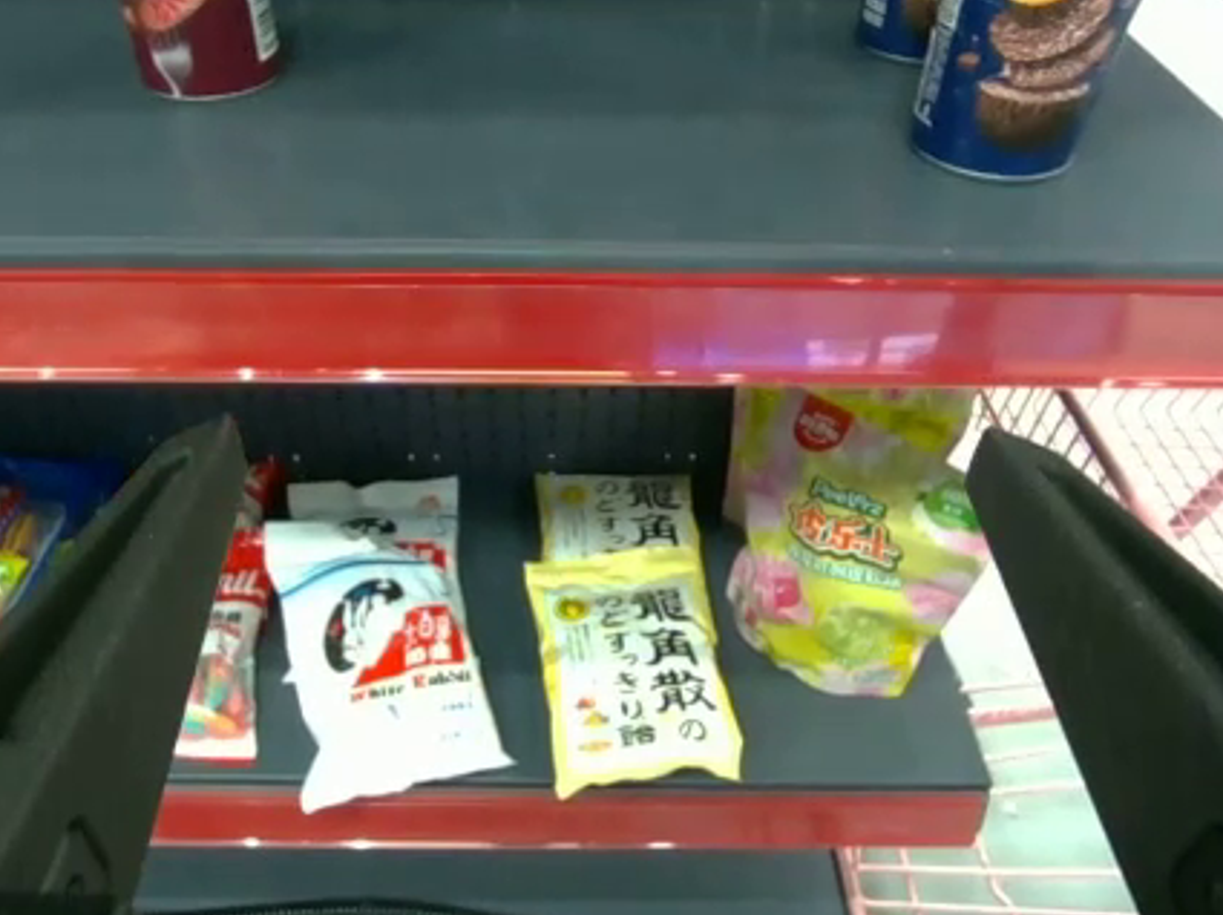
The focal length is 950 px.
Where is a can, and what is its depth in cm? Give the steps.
Location: (1034, 18)
Edges: (932, 34), (1104, 81)
Size in pixels = √((1104 − 932)² + (81 − 34)²) = 178 px
Physical size ≈ 6.2 cm
Depth = focal length × physical size / size in pixels = 950 × 6.2 / 178 = 33.1 cm
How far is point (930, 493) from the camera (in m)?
0.567
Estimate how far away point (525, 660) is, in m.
0.661
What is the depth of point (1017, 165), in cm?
35.9
